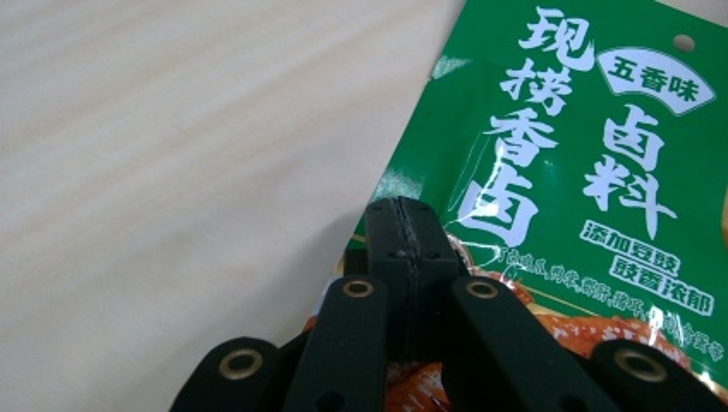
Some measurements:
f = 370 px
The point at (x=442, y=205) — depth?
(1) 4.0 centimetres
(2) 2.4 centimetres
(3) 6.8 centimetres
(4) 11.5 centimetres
4
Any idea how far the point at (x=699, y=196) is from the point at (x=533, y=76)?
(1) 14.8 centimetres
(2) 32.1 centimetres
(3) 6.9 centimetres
3
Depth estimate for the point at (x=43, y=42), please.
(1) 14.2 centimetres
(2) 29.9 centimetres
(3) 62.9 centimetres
1
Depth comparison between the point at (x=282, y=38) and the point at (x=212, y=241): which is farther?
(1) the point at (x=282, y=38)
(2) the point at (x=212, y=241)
1
